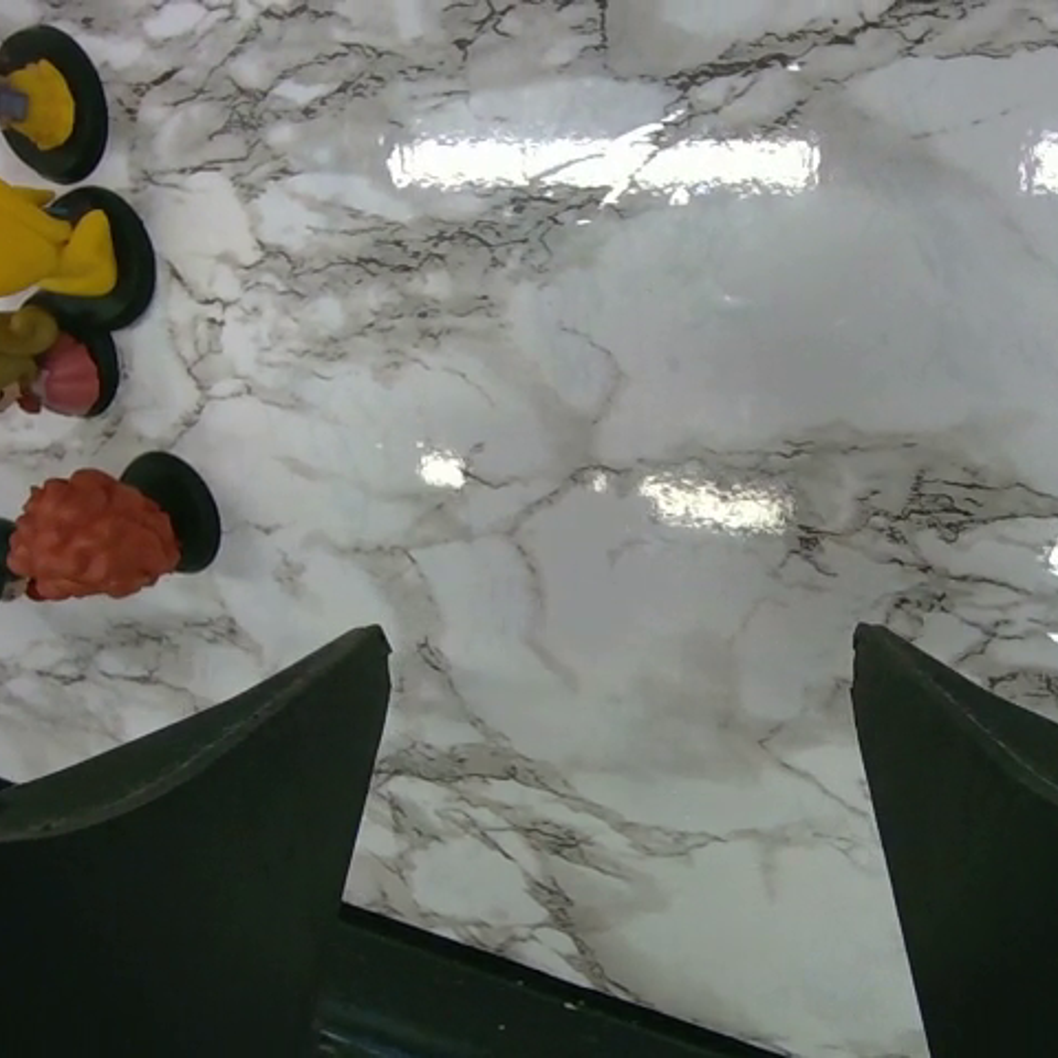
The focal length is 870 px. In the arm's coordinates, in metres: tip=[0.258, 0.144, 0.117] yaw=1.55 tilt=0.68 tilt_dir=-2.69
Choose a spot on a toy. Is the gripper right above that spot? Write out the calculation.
Toy: at (95, 534)
Spot straight below the gripper: (758, 508)
Offset right in the image ≈ -0.198 m
Offset up in the image ≈ -0.010 m
Image right, in the arm's axes = (cos(yaw), sin(yaw)) = (cos(1.55), sin(1.55)) = (0.021, 1.000)
Image up, in the arm's axes = (-sin(yaw), cos(yaw)) = (-1.000, 0.021)
Move = offset right × image right + offset up × image up = -0.198 × (0.021, 1.000) + (-0.010) × (-1.000, 0.021) = (0.006, -0.198) m
New position = tip + move = (0.258, 0.144) + (0.006, -0.198) = (0.264, -0.054) m
Length of the move = √(0.006² + (-0.198)²) = 0.198 m
Lined up (within 0.02 m)? 0.198 ≥ 0.02, so no
